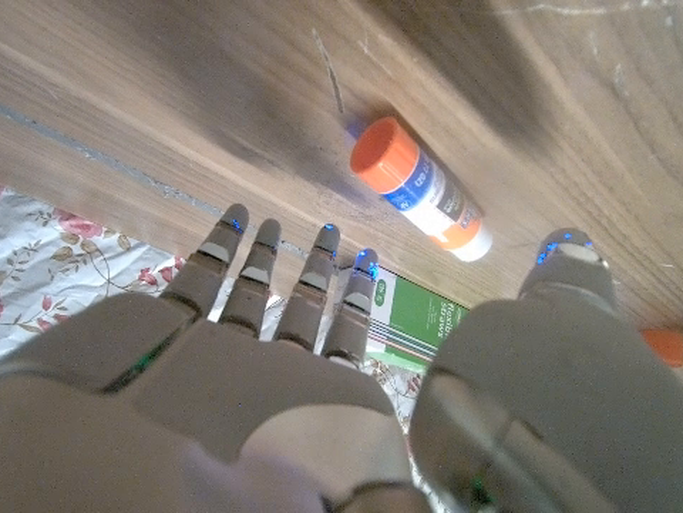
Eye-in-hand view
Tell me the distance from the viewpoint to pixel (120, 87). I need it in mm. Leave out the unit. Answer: 165
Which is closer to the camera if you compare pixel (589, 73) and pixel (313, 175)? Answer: pixel (589, 73)
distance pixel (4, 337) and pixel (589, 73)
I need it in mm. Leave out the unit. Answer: 589
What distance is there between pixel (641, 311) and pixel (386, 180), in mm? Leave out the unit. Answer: 263
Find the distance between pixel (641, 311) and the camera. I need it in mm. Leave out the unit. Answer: 271
